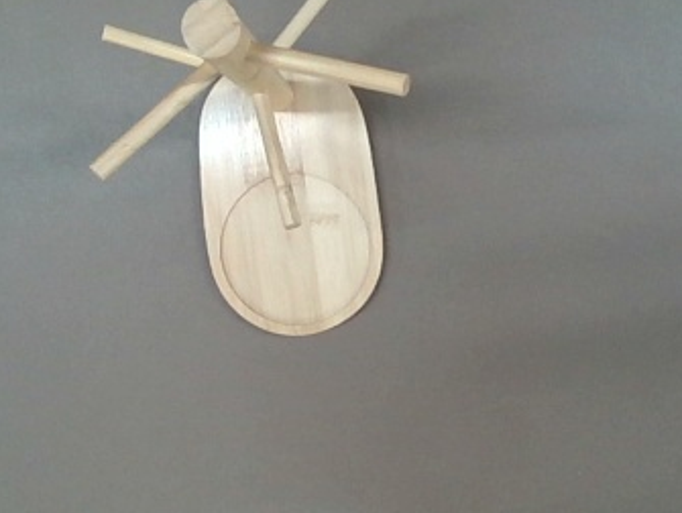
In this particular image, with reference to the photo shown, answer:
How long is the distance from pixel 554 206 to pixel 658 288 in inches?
4.24

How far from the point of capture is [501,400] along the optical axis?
63.7 centimetres

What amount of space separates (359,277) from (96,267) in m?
0.210

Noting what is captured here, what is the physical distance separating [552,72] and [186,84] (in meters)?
0.340

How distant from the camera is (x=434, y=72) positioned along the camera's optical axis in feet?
2.015

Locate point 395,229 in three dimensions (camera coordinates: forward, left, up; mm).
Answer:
(626, -44, 21)

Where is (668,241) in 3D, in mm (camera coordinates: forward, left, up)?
(623, -262, 12)

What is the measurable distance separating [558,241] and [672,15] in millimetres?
194

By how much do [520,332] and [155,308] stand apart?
0.962 feet

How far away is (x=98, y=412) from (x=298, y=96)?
301 mm

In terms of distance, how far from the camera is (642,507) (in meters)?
0.644

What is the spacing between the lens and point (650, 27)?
23.96 inches

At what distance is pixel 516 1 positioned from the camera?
23.95 inches

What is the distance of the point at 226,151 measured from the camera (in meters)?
0.612

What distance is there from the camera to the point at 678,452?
63.9 cm

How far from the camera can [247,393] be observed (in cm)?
64.0

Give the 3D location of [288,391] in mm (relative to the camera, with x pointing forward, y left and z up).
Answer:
(640, 43, -110)

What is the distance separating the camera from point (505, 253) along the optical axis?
62.6 centimetres
